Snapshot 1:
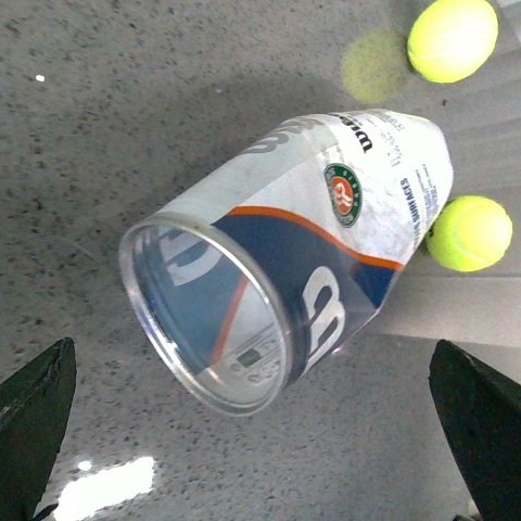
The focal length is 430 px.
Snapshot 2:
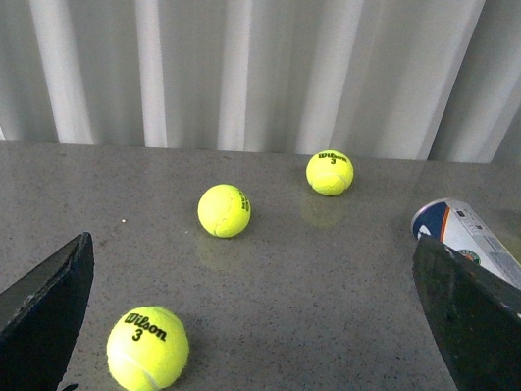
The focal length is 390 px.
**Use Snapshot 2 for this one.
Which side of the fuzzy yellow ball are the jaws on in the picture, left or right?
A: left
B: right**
B

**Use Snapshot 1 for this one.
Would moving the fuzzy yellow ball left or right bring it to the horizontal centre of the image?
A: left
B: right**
A

